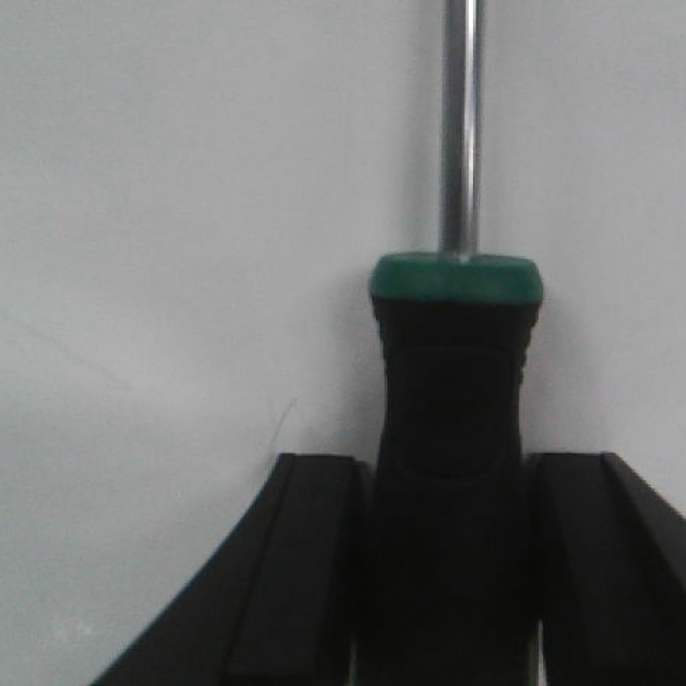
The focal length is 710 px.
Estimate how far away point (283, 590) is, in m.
0.076
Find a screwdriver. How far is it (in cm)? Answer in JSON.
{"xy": [448, 615], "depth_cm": 9.5}
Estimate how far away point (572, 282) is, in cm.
11.9
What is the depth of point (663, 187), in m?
0.120
